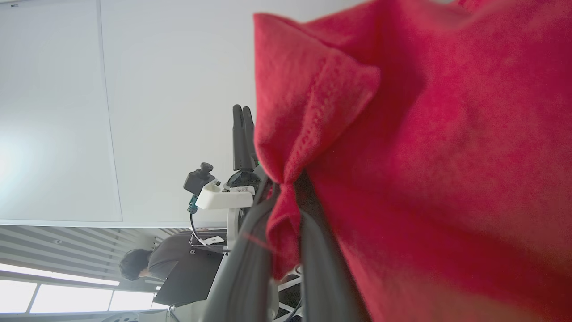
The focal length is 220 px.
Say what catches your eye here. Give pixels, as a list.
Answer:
- person (147, 266)
- red garment (424, 157)

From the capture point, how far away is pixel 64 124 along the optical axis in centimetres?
101.3

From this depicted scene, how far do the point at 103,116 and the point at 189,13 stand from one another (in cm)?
62.4

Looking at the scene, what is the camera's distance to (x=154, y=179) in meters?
1.08

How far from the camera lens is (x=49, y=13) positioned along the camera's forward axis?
912 mm

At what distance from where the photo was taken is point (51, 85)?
3.106ft

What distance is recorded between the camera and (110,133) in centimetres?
102.8

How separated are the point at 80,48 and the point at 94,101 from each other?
236mm

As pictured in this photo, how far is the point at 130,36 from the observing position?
0.94 metres

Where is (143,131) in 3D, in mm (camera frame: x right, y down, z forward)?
(-678, -129, 1030)

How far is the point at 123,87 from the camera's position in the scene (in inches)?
38.73

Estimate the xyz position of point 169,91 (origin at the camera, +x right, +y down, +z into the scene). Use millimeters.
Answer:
(-530, -304, 992)

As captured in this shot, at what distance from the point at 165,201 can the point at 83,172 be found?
440 mm

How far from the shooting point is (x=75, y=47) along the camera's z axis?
944 mm

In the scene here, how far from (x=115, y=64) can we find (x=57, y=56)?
28.6cm
